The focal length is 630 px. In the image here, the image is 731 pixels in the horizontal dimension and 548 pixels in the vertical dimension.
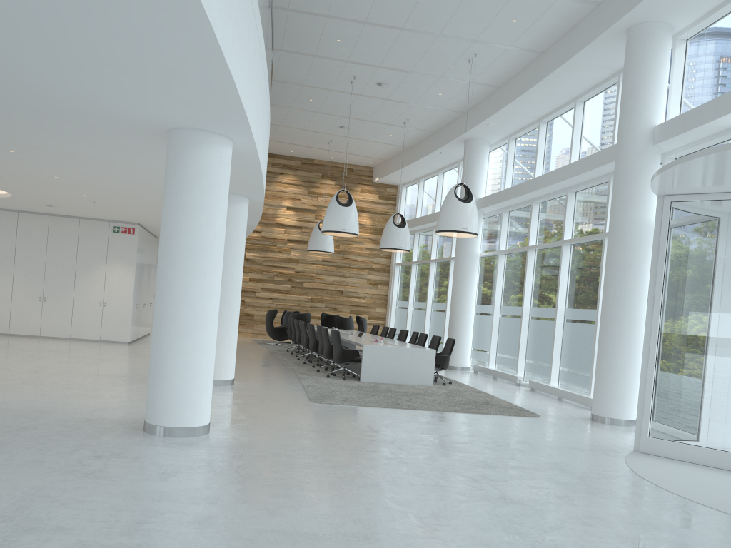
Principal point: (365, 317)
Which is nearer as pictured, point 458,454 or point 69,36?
point 69,36

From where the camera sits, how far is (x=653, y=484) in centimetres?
613

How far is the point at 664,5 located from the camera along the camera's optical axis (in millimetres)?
9067

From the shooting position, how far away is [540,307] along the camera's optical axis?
46.5ft

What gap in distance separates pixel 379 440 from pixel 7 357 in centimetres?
804

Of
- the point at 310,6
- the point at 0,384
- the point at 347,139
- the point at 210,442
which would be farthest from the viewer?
the point at 347,139

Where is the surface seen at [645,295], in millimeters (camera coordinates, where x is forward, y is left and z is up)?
(9696, -4291, 349)

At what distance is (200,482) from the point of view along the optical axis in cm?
493

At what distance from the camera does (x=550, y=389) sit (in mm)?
12654

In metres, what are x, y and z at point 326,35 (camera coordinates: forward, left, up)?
(12.38, 0.76, 5.53)

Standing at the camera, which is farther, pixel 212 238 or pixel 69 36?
pixel 212 238

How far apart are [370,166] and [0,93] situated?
1863cm

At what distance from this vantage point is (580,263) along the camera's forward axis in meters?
12.6

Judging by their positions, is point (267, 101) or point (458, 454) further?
point (267, 101)

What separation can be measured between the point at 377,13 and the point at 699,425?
8586mm

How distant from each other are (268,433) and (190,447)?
109cm

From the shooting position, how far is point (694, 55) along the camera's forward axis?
9.69m

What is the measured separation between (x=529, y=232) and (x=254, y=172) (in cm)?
826

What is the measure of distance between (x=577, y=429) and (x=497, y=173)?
9.75 meters

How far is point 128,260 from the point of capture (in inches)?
634

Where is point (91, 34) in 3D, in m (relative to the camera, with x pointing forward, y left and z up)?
(4.15, 1.80, 1.86)

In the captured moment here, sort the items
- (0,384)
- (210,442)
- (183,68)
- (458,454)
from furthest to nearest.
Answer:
1. (0,384)
2. (458,454)
3. (210,442)
4. (183,68)

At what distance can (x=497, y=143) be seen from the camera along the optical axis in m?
16.8
